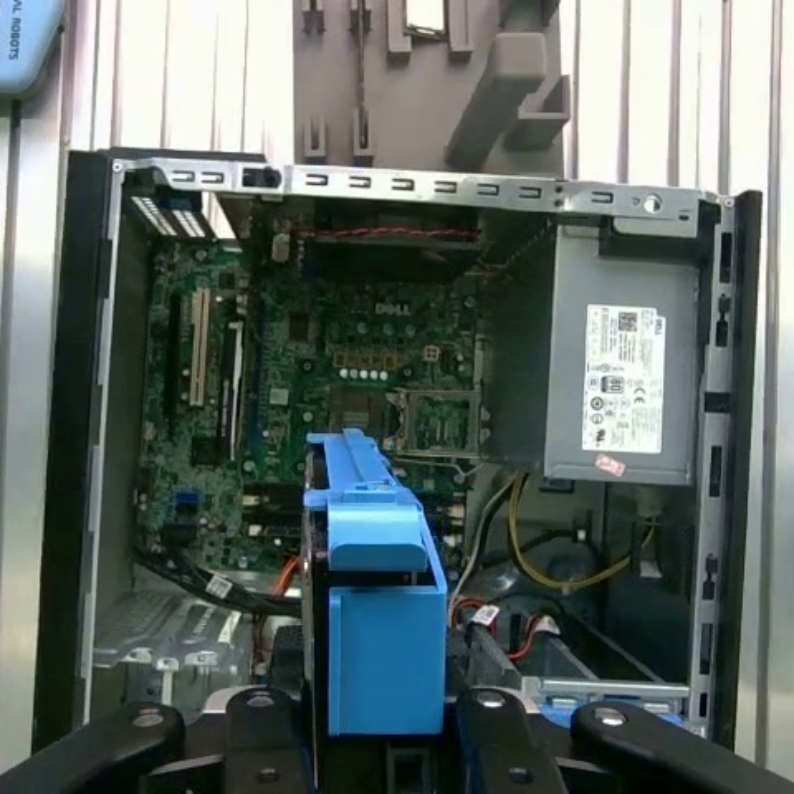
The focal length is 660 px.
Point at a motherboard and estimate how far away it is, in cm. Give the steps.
Pixel: (270, 351)
Edges: (145, 401), (481, 422)
Span in the image = sqrt((481 - 145)^2 + (422 - 401)^2) = 337 px
Physical span ≈ 24.6 cm
Distance = focal length * physical span / span in the image = 660 * 24.6 / 337 = 48.2 cm
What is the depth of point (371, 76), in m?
0.505
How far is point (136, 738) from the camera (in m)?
0.101
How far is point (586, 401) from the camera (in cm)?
34.8
